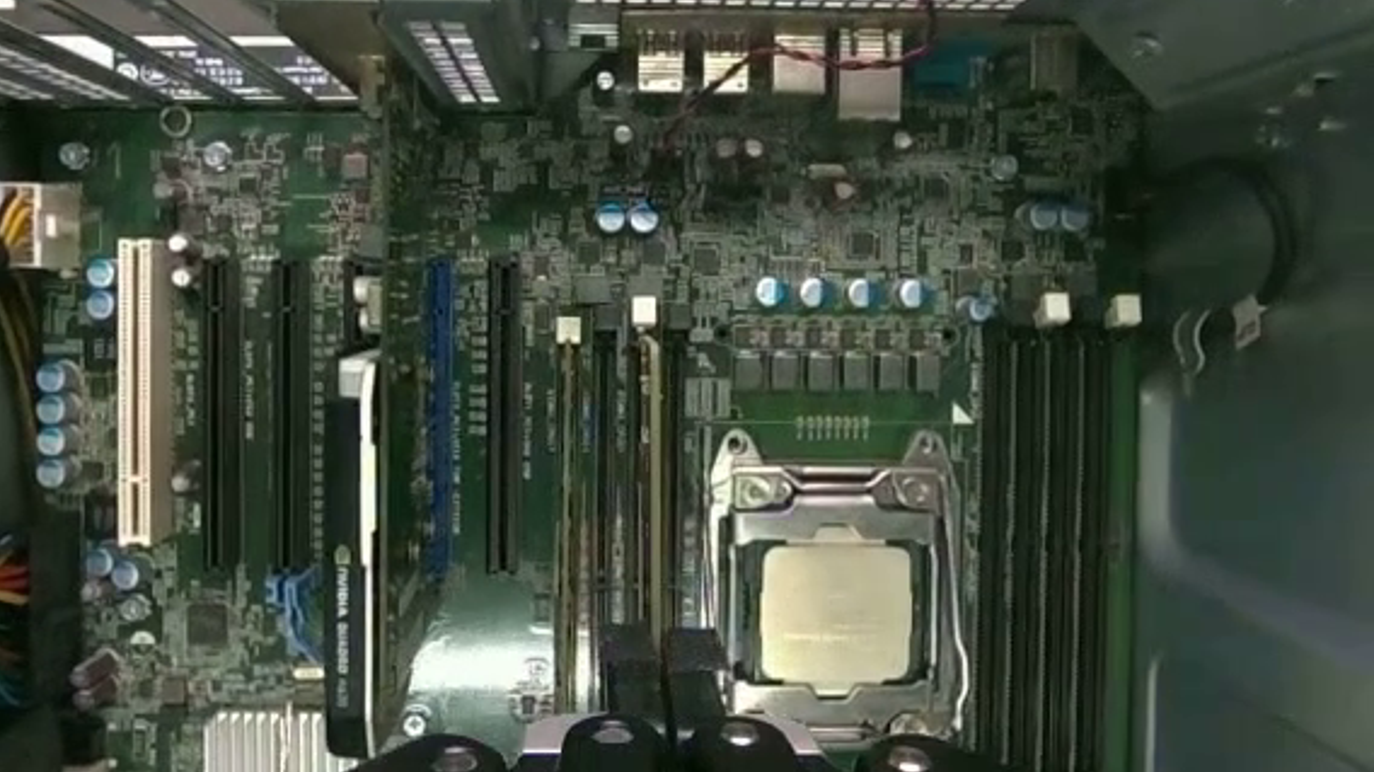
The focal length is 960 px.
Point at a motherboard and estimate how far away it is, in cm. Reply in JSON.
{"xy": [436, 398], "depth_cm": 26.7}
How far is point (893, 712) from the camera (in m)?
0.276
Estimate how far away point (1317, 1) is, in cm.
16.6
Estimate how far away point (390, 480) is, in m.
0.210
